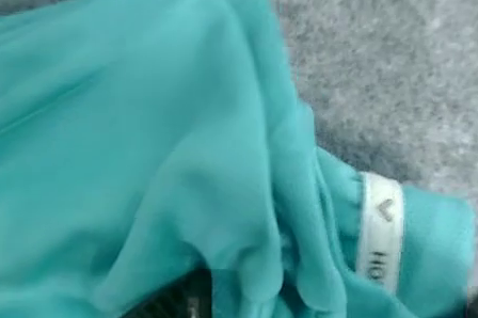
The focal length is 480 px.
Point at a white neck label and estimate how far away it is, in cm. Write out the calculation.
Location: (381, 231)
Opposite edges: (361, 232), (403, 234)
Size in the image = √((403 − 361)² + (234 − 232)²) = 42 px
Physical size ≈ 1.1 cm
Distance from the camera = focal length × physical size ÷ size in the image = 480 × 1.1 ÷ 42 = 12.6 cm
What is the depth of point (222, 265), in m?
0.12
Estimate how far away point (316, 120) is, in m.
0.15
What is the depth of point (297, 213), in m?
0.12
